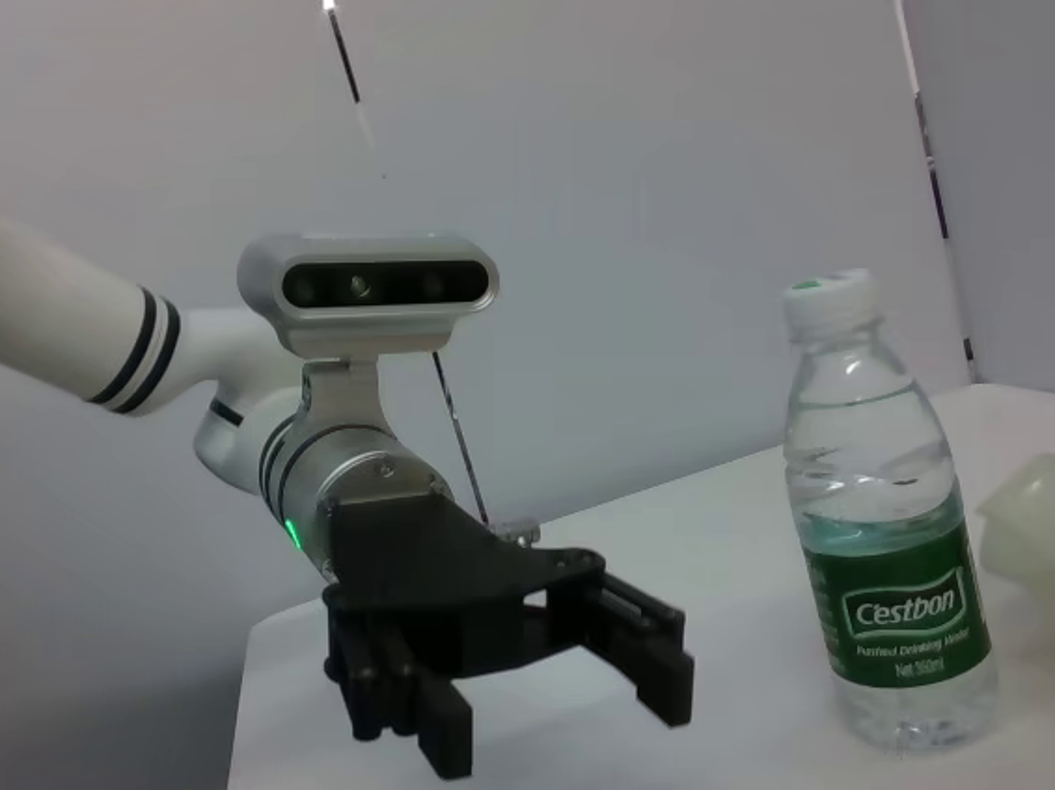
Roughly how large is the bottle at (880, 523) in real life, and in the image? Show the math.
Actual size ~ 17.9 cm
Edges: (827, 275), (929, 749)
Apparent size = sqrt((929 - 827)**2 + (749 - 275)**2) = 485 px
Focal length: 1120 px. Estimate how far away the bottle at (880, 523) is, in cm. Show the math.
Depth = focal length * actual size / apparent size = 1120 * 17.9 / 485 = 41.3 cm
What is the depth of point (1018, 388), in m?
0.861
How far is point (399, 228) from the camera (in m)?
0.847
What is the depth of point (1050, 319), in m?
0.799
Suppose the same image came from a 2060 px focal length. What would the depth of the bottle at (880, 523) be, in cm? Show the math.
Depth = focal length * actual size / apparent size = 2060 * 17.9 / 485 = 76.0 cm
